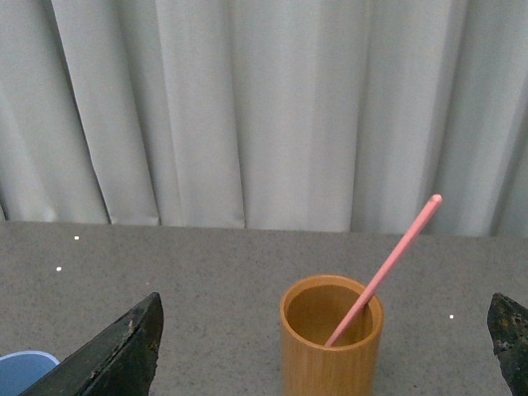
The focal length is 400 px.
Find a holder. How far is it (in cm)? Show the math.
Pixel: (332, 368)
Edges: (282, 362), (376, 362)
Size in pixels = 376 - 282 = 94 px
Actual size: about 7.2 cm
Depth = focal length * actual size / size in pixels = 400 * 7.2 / 94 = 30.6 cm
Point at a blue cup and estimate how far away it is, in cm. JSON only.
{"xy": [6, 379], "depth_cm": 28.4}
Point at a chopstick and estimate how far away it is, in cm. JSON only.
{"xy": [391, 264], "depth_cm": 30.2}
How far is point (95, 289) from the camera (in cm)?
51.1
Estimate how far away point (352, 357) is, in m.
0.279
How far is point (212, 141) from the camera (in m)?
0.556
